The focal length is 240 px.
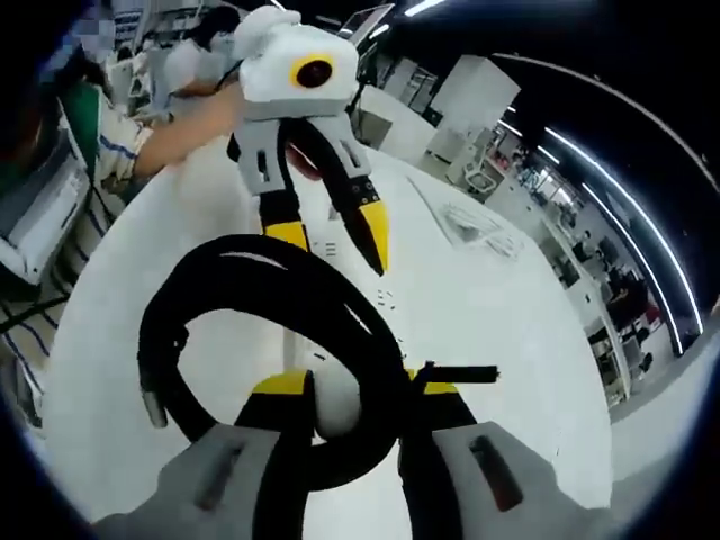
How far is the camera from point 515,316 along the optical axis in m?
0.35

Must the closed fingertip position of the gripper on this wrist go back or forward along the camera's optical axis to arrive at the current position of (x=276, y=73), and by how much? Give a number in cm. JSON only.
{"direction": "back", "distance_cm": 2.4}

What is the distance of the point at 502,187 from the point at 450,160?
1746 mm

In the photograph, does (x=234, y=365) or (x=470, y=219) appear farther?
(x=470, y=219)

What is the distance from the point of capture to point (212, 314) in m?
0.16

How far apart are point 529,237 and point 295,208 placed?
1.04m

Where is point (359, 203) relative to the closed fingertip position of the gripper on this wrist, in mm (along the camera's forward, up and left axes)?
(35, 102, 10)

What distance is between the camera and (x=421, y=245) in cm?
35.0

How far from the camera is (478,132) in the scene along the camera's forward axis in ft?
11.05

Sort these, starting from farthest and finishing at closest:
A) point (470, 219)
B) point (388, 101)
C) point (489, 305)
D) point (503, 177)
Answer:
point (503, 177), point (388, 101), point (470, 219), point (489, 305)

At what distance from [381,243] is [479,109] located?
15.893 ft

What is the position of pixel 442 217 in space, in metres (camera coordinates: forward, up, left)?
(0.453, 0.105, -0.172)

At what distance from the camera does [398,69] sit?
11.906ft

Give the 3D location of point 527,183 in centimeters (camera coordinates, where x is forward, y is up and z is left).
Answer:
(334.1, 156.8, -309.2)

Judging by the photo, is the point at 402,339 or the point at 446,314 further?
the point at 446,314

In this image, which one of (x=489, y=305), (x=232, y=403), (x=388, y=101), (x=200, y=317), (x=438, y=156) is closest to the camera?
(x=232, y=403)

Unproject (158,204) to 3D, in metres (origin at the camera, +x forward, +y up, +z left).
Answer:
(0.191, 0.074, 0.226)

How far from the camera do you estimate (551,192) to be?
142.85 inches

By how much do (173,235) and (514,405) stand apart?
44.0cm

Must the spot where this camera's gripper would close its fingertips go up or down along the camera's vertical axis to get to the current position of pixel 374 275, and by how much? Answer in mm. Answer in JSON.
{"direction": "up", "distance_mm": 49}

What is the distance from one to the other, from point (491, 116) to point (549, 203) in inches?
76.34

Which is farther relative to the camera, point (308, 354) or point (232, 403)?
point (308, 354)

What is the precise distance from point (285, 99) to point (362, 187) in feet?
0.28

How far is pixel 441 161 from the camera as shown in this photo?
12.869 ft

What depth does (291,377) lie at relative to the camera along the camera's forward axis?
3.93 inches

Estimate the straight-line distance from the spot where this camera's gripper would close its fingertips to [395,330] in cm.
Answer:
10.3

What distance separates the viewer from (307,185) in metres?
0.33
